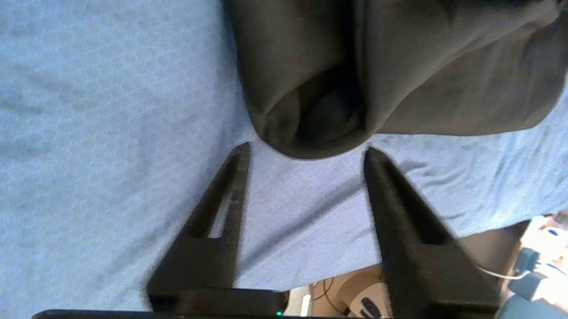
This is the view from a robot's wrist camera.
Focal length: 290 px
In the real scene, point (16, 270) and point (468, 227) are separated by 697 mm, point to point.
In the real scene, point (249, 81) and point (126, 53) are separated by 72 mm, point to point.
In the real scene, point (550, 89) and point (277, 82) are separated by 452 mm, point to point.
In this image, the depth of point (126, 53) is roughly 166 mm.
As for point (550, 89) and point (249, 81), the farther away is point (550, 89).
